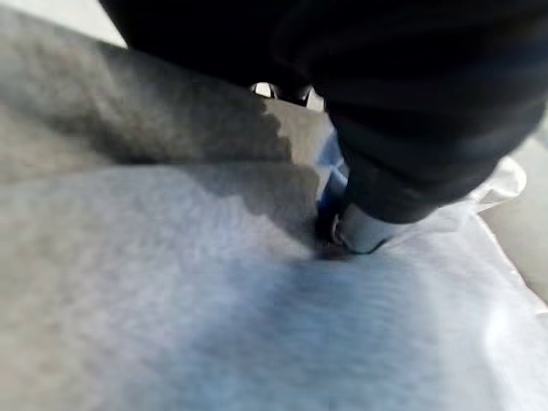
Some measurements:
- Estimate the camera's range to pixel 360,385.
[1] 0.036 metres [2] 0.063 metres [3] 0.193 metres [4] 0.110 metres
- 2
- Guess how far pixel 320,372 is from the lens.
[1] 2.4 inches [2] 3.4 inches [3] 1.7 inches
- 1
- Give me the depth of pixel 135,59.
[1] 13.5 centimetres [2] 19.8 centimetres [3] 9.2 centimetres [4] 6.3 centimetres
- 4
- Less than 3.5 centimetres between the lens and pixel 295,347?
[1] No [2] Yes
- 1
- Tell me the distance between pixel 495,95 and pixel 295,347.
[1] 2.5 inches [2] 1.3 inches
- 1
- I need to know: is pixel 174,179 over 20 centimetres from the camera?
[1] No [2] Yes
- 1
